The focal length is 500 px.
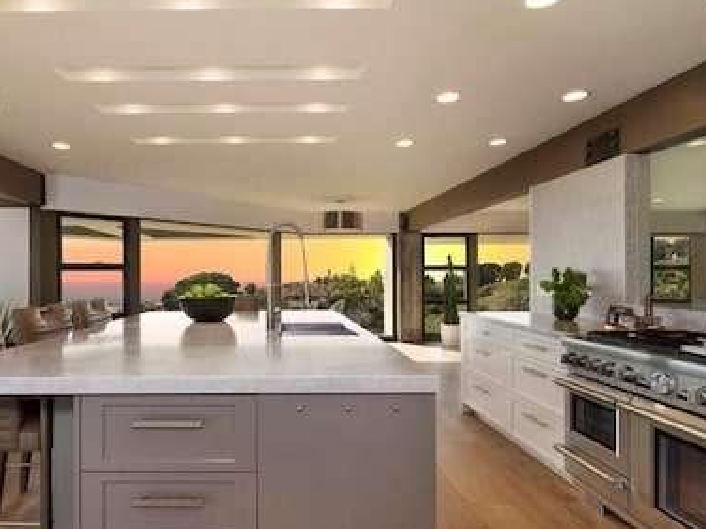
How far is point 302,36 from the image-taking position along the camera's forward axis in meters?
2.38

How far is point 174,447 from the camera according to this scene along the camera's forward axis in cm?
144

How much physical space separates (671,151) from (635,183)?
0.25 m

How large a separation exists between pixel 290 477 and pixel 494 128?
3.33 meters

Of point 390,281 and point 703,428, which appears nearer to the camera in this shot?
point 703,428

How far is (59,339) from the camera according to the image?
213 cm

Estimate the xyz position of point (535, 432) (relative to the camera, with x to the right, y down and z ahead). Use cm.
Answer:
(112, 108, 341)

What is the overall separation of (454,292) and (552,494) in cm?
645

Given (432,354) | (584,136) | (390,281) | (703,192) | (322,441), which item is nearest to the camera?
(322,441)

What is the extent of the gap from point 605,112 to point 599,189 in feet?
1.67

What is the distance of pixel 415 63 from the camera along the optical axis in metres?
2.78

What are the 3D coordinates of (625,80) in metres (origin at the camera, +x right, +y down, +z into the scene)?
(1.48, -1.02, 3.21)

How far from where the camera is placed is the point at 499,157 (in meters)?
5.14

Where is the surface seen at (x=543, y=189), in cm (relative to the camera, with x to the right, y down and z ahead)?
(154, -62, 464)

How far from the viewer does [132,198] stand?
5.79 m

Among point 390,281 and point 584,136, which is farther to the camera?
point 390,281

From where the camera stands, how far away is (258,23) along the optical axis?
2222 millimetres

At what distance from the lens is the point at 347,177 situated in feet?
19.3

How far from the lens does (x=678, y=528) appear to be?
2.20m

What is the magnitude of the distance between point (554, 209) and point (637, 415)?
7.63 feet

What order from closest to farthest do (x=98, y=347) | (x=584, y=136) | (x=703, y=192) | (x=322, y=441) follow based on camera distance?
1. (x=322, y=441)
2. (x=98, y=347)
3. (x=703, y=192)
4. (x=584, y=136)

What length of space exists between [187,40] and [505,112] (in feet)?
7.39
